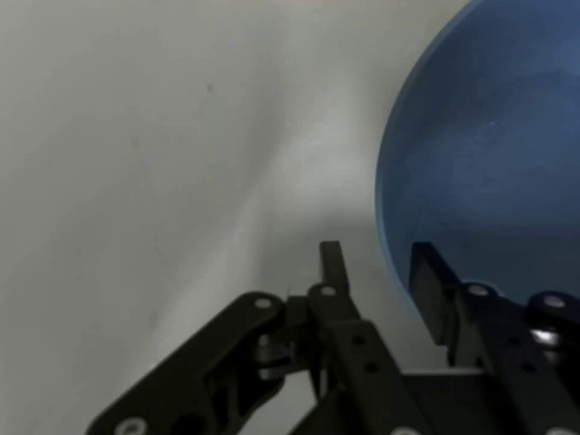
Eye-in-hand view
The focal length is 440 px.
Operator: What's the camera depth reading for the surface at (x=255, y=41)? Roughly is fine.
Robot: The photo places the surface at (x=255, y=41) at a depth of 20 centimeters.
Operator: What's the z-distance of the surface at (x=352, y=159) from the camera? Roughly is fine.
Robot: The distance between the lens and the surface at (x=352, y=159) is 24 centimeters.
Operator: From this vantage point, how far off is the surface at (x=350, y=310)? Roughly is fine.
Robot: The depth of the surface at (x=350, y=310) is 12 centimeters.
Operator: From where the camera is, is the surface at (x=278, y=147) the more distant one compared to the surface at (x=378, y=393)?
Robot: yes
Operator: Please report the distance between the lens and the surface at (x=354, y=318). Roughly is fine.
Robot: The camera sees the surface at (x=354, y=318) at a depth of 11 centimeters.
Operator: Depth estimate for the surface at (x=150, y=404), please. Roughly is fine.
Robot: The scene depth at the surface at (x=150, y=404) is 8 centimeters.
